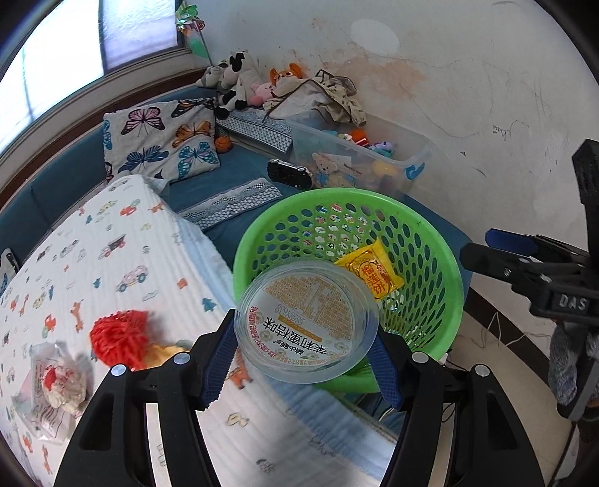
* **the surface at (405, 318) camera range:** 329mm
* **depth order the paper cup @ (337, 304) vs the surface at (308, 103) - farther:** not in frame
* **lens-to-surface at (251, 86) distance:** 886mm
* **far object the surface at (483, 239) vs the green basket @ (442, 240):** the surface at (483, 239)
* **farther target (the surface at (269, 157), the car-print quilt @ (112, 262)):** the surface at (269, 157)
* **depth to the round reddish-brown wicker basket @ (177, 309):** not in the image
